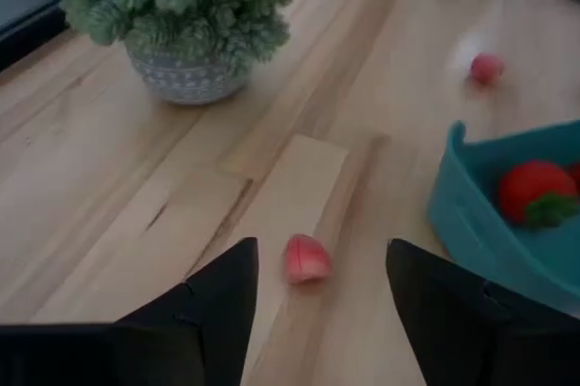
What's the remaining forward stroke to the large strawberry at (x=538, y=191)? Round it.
Around 9 centimeters forward.
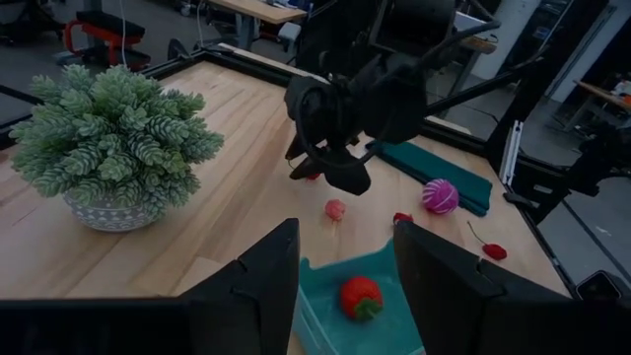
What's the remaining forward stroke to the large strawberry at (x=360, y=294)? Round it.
Around 14 centimeters forward.
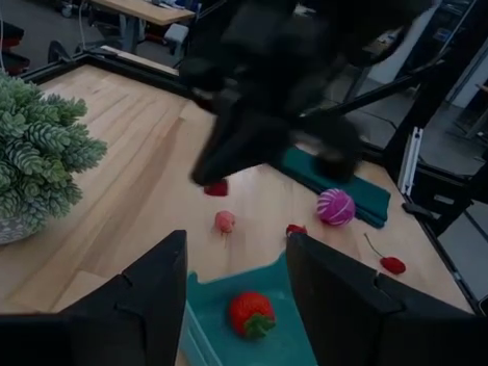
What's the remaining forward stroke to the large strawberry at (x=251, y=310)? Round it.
Around 14 centimeters forward.
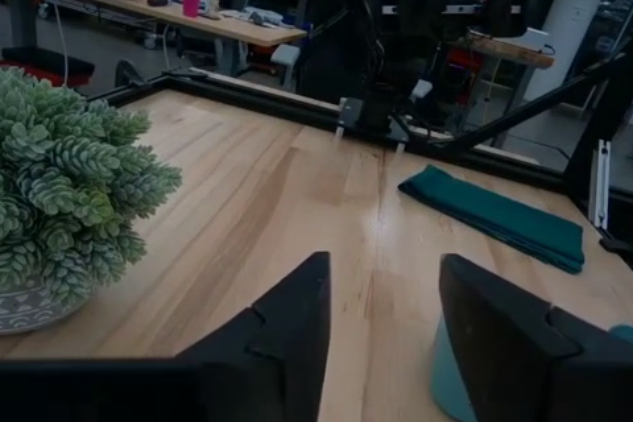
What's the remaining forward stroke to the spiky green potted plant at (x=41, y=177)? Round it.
Around 10 centimeters forward.
